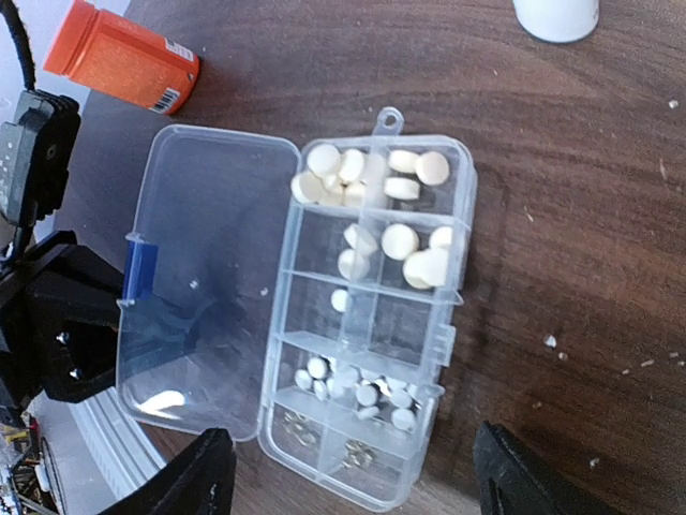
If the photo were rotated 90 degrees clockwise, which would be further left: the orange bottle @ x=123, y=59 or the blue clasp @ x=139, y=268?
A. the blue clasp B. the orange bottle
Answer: A.
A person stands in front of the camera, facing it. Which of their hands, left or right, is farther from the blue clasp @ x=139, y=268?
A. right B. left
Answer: B.
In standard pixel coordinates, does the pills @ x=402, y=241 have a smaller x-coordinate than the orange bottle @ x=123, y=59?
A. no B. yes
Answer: A.
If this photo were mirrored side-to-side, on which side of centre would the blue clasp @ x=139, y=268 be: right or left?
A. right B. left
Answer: A.
